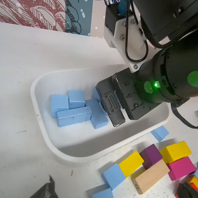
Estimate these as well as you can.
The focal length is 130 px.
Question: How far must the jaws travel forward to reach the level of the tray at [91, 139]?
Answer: 5.6 in

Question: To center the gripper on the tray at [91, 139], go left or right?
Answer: Left

